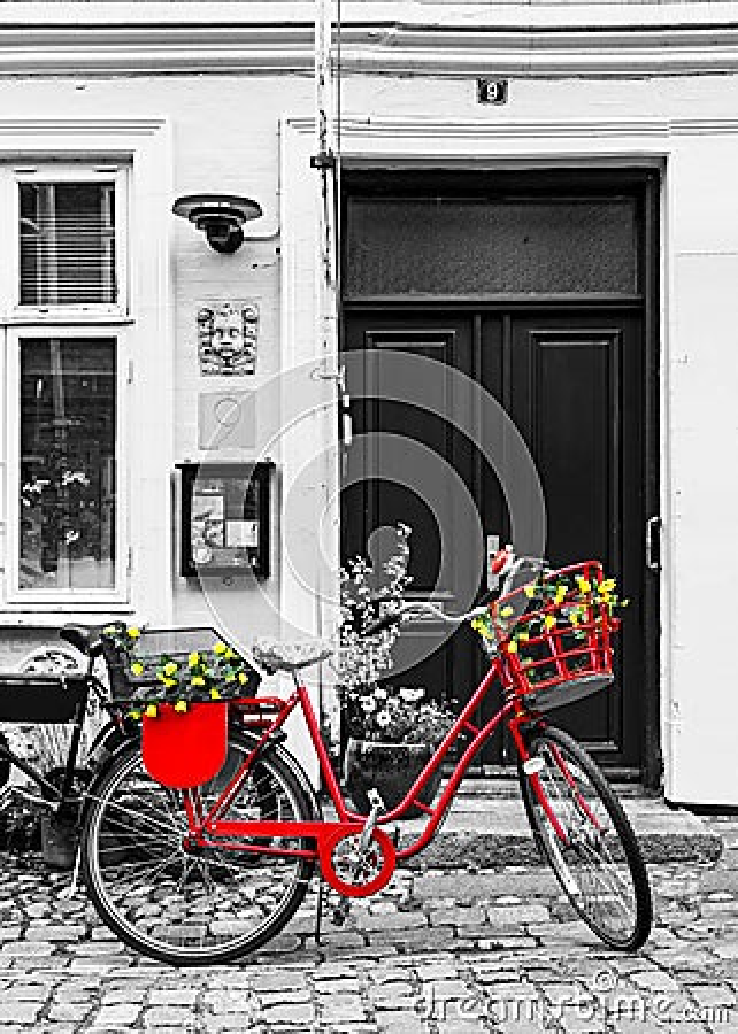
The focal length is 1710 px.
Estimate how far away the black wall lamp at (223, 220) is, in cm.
739.8
